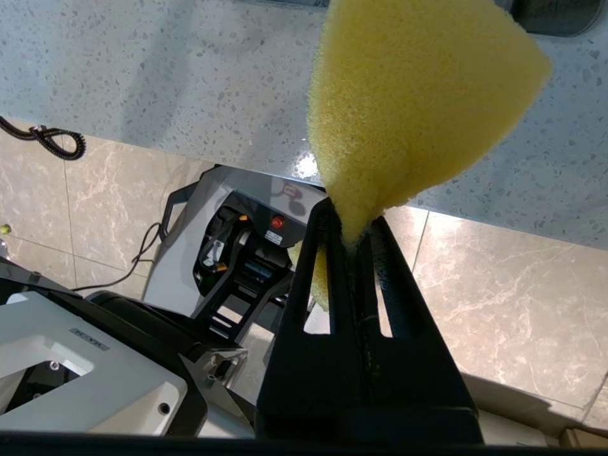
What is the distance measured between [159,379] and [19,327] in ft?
0.418

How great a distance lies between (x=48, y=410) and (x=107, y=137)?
0.656ft

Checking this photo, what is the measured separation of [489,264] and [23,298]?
3.460 ft

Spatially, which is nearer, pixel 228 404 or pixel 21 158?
pixel 228 404

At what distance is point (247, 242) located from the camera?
3.476 ft

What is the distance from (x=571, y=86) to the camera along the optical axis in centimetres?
20.9

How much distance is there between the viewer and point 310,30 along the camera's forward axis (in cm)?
25.0

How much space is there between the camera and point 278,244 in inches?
40.00

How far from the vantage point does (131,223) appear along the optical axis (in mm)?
1454

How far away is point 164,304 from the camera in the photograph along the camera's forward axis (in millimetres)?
1188

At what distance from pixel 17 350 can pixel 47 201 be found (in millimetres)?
1420

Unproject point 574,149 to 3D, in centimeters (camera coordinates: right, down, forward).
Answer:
(14.5, -4.2, 21.5)

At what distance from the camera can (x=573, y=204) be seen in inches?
8.78

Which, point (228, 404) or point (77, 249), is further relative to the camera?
point (77, 249)

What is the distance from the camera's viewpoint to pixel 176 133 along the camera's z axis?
299 mm

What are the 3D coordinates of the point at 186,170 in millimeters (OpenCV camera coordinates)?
(-389, -189, 1363)

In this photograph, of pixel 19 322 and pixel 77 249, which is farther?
pixel 77 249

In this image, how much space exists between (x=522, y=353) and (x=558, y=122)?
1137 millimetres

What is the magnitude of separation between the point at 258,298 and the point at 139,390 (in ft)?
2.163

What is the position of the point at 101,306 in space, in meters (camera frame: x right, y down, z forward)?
(-0.247, 0.097, 0.498)

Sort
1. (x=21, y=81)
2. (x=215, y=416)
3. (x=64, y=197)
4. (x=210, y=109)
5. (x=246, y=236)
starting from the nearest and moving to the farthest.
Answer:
(x=210, y=109), (x=21, y=81), (x=215, y=416), (x=246, y=236), (x=64, y=197)

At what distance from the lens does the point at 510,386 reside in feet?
3.915

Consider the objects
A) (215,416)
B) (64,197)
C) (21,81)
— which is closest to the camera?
(21,81)
